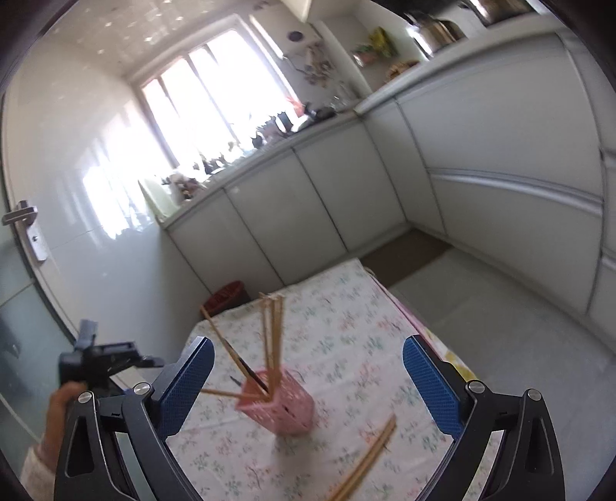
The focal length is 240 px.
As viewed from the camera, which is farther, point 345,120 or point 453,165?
point 345,120

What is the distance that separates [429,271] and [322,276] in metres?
0.550

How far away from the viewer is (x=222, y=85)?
4.408 ft

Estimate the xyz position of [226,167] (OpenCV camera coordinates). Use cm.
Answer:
(-55.3, -68.6, 140.6)

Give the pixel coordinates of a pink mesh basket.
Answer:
(285, 405)

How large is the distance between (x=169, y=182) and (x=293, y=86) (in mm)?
1124

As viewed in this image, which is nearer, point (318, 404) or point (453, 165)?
point (318, 404)

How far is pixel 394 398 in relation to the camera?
0.942 feet

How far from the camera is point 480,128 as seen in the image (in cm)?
42.0

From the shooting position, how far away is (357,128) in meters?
1.046

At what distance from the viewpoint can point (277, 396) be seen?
0.917 ft

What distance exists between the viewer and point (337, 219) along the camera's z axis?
1222mm

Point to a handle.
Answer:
[23,216]

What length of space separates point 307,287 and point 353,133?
86.7 cm

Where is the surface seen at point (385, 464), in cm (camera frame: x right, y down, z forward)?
(9.3, 23.7, 20.7)

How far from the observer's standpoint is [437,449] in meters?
0.189

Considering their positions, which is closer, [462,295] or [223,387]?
[223,387]

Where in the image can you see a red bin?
(227,297)

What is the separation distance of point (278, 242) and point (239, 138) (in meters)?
0.974

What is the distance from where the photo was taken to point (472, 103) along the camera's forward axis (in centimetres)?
38.5
